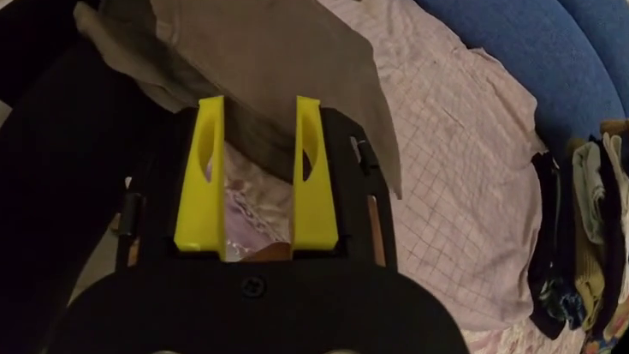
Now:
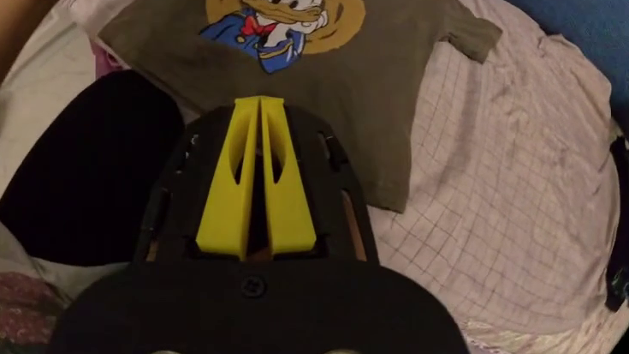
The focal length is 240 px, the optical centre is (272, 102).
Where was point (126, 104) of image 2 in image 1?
out of view
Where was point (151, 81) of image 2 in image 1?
out of view
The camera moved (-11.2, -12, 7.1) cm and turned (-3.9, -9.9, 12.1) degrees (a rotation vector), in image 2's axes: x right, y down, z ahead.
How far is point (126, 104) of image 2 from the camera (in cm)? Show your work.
In image 1: out of view, so can't triangulate
Estimated depth: about 22.8 cm
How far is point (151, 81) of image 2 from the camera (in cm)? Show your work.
In image 1: out of view, so can't triangulate
Estimated depth: about 25.3 cm
